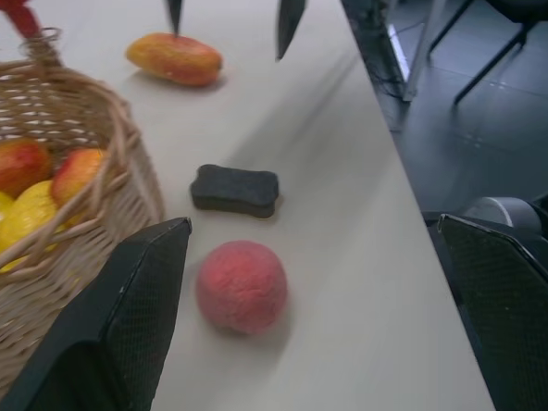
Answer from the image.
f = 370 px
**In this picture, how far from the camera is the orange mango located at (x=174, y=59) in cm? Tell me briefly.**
Depth: 37.6 centimeters.

